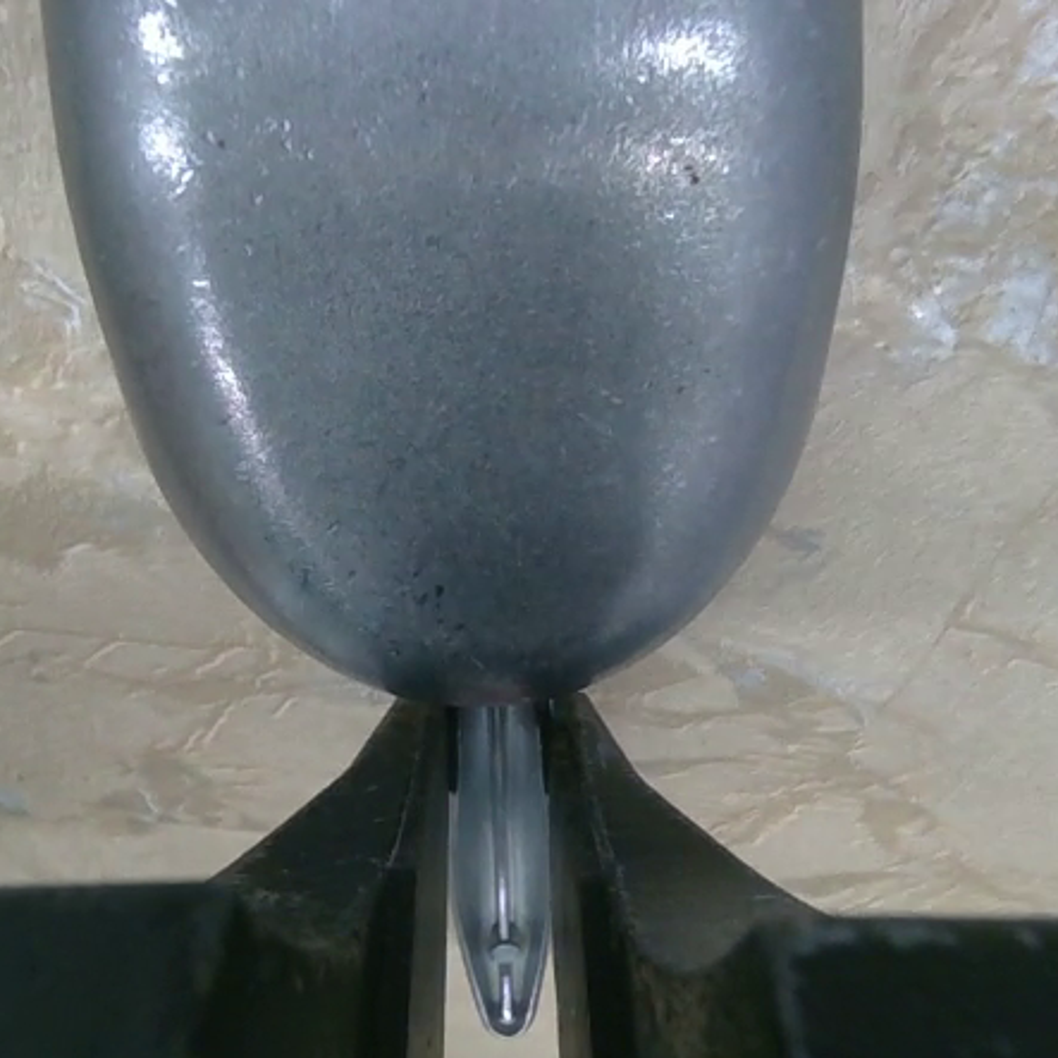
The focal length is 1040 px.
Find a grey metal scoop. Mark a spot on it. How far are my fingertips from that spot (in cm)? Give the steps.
Where the fingertips would meet: at (497, 771), depth ~ 14.8 cm
Grey metal scoop: at (466, 216), depth ~ 9.3 cm
Forward = object depth - fingertip depth = 9.3 - 14.8 = -5.5 cm
Right of the fingertips ~ -0.2 cm
Down from the fingertips ~ -6.0 cm
Distance = sqrt(forward**2 + right**2 + down**2) = sqrt((-5.5)**2 + (-0.2)**2 + (-6.0)**2) = 8.1 cm
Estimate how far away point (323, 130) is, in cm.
9.0
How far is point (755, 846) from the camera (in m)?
0.195
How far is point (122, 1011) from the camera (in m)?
0.031
